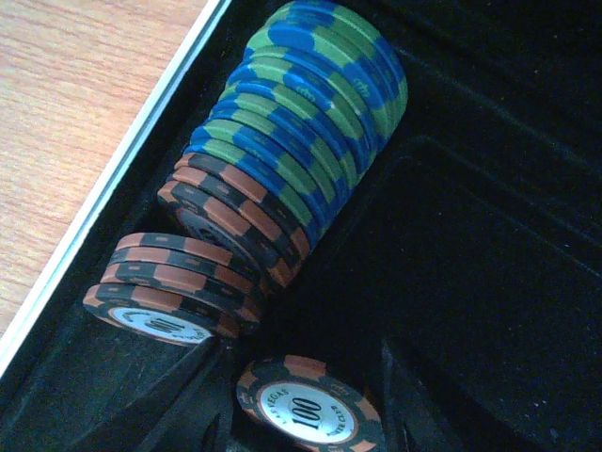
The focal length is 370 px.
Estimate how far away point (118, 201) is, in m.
0.094
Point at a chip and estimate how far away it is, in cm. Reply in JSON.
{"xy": [167, 317], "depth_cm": 8.5}
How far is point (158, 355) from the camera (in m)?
0.116
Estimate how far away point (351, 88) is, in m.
0.075
